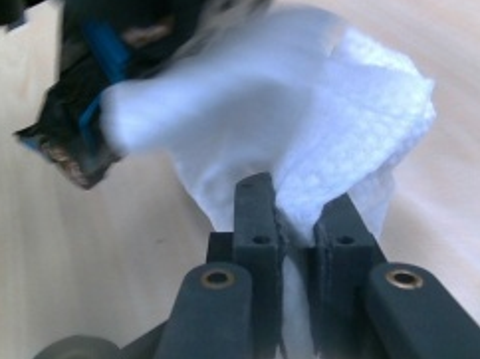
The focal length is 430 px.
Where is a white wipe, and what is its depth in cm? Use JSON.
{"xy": [294, 102], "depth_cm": 9.7}
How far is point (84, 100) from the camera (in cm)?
11.2
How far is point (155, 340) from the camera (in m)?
0.07
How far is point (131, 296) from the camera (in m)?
0.18
